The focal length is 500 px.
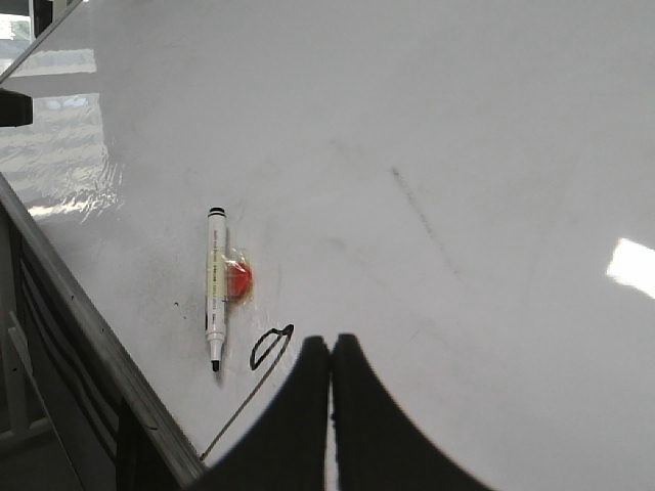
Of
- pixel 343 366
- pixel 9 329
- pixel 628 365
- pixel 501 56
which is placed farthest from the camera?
pixel 9 329

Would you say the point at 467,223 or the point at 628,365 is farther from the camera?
the point at 467,223

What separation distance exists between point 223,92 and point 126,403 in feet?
1.058

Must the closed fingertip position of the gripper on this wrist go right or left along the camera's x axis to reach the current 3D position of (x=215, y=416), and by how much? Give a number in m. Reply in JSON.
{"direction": "left", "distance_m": 0.083}

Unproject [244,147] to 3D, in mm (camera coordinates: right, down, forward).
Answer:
(-85, -84, 484)

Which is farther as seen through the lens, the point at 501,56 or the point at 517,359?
the point at 501,56

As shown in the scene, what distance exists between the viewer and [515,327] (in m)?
0.300

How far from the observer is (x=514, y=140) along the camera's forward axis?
1.183 ft

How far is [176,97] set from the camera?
57.5cm

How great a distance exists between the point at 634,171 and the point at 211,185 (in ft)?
1.130

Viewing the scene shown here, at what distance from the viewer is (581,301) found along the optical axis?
292mm

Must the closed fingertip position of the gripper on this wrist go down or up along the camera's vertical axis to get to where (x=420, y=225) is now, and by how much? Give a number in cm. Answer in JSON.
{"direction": "up", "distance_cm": 3.8}

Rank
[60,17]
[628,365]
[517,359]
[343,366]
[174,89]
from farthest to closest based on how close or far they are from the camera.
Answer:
[60,17] → [174,89] → [517,359] → [628,365] → [343,366]

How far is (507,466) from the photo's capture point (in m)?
0.268

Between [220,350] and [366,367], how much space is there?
0.304 meters

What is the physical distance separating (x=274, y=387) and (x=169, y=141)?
313mm

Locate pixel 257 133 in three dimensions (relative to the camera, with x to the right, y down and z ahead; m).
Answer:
(-0.072, -0.098, 0.485)

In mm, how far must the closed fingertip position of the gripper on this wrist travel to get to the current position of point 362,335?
225

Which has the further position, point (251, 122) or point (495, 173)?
point (251, 122)

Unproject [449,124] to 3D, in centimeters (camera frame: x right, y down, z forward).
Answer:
(9.2, -8.6, 39.2)

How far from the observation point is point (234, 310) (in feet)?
1.298

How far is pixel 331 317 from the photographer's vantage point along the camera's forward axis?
0.355 m

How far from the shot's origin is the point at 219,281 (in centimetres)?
40.1

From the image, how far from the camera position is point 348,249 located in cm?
37.7

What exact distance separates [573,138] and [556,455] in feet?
0.666

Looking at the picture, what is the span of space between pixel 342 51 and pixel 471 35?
124 millimetres

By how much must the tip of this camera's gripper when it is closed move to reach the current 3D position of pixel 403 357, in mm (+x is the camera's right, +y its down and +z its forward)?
(45, 46, 202)
